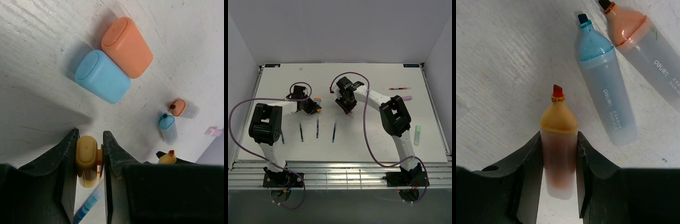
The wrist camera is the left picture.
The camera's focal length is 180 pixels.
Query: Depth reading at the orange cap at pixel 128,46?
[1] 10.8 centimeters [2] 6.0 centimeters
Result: 1
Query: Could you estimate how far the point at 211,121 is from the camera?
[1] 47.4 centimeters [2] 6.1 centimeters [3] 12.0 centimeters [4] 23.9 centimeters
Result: 1
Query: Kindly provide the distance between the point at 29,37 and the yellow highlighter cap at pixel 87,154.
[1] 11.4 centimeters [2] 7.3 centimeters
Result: 2
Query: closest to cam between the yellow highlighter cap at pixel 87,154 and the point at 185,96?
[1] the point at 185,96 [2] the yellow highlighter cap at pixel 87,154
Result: 2
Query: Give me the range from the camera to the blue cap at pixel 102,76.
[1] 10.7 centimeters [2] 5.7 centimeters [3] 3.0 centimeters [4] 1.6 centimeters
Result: 1
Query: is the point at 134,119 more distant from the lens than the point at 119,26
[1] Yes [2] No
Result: 1
